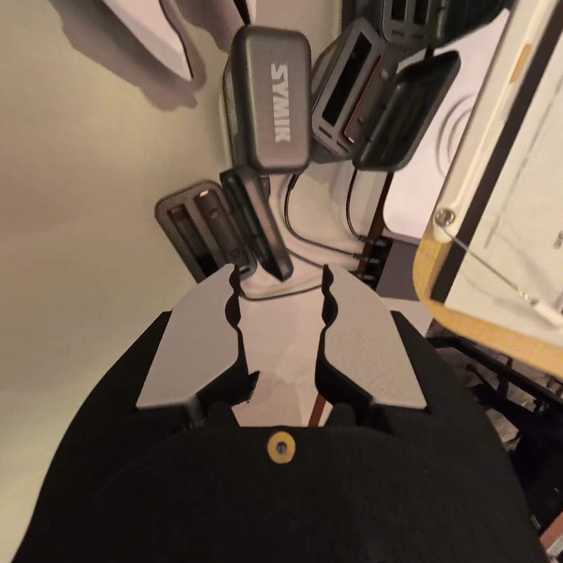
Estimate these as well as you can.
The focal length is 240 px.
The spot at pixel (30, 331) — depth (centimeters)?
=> 19.1 cm
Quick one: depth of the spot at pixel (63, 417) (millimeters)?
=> 225 mm
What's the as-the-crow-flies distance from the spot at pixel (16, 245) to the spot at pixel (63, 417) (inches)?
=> 6.5 in
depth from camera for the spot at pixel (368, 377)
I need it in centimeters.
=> 6.8 cm
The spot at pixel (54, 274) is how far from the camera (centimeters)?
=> 18.4 cm
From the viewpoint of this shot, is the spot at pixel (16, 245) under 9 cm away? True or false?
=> false
